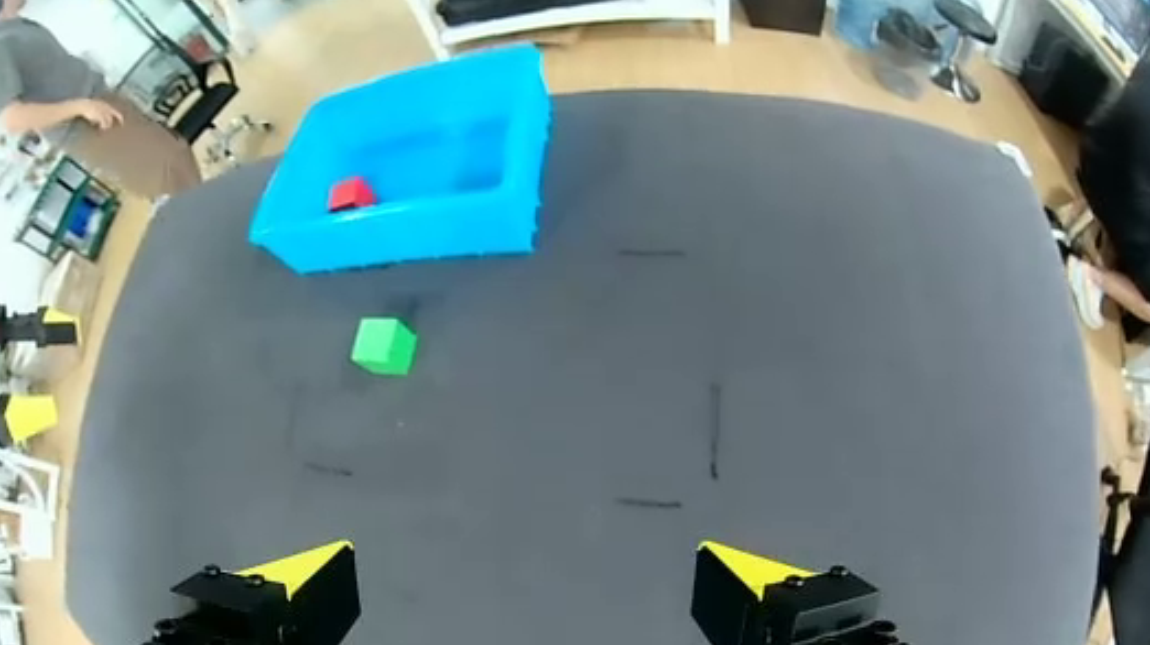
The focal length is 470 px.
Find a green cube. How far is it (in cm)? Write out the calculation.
Location: (382, 348)
Opposite edges: (378, 373), (392, 318)
Size in the image = sqrt((392 - 378)^2 + (373 - 318)^2) = 57 px
Actual size ≈ 3.8 cm
Depth = focal length * actual size / size in the image = 470 * 3.8 / 57 = 31.3 cm
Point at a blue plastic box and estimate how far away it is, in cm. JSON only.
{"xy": [446, 139], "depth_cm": 37.4}
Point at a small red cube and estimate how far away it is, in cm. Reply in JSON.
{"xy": [353, 194], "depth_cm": 33.9}
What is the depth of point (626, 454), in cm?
26.6
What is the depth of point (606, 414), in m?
0.275
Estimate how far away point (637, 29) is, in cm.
135.8
